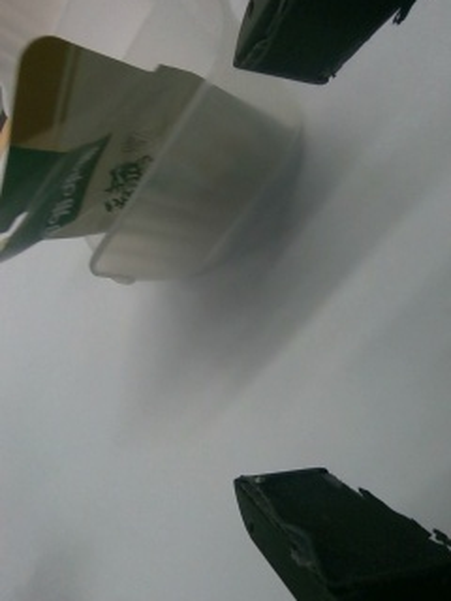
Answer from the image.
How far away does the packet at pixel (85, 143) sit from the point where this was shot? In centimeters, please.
Depth: 13.0 cm.

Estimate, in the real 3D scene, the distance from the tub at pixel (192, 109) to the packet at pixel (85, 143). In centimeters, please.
About 5.3 cm apart.

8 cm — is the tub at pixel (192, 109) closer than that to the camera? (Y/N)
N

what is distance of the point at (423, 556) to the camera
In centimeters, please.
Somewhere near 6.0 cm.

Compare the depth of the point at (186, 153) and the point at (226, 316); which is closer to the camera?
The point at (186, 153) is closest.

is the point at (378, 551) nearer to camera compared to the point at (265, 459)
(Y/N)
Y

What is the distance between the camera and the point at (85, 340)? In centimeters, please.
About 33.1 cm from the camera.

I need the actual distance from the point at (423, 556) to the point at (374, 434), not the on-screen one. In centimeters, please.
approx 15.2 cm

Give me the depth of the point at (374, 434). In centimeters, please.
The point at (374, 434) sits about 20.3 cm away.

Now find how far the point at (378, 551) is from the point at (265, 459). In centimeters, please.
Roughly 18.2 cm.

